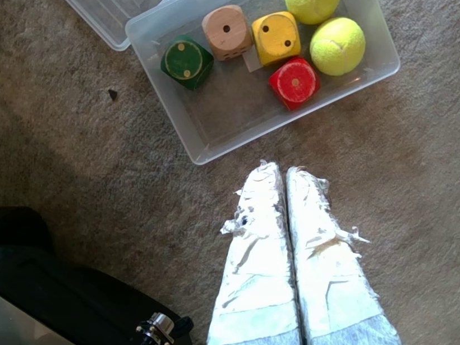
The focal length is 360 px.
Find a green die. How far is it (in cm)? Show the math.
Location: (186, 64)
Endpoints: (168, 48), (207, 76)
Size in the image = √((207 − 168)² + (76 − 48)²) = 48 px
Physical size ≈ 5.5 cm
Depth = focal length × physical size ÷ size in the image = 360 × 5.5 ÷ 48 = 41.2 cm
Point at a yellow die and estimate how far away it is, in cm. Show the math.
Location: (276, 35)
Endpoints: (255, 43), (298, 31)
Size in the image = √((298 − 255)² + (43 − 31)²) = 45 px
Physical size ≈ 5.1 cm
Depth = focal length × physical size ÷ size in the image = 360 × 5.1 ÷ 45 = 40.8 cm
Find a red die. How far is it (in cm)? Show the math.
Location: (296, 79)
Endpoints: (278, 96), (312, 68)
Size in the image = √((312 − 278)² + (96 − 68)²) = 44 px
Physical size ≈ 5.2 cm
Depth = focal length × physical size ÷ size in the image = 360 × 5.2 ÷ 44 = 42.5 cm
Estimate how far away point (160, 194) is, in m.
0.521
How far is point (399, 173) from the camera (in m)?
0.511
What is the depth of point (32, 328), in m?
0.296
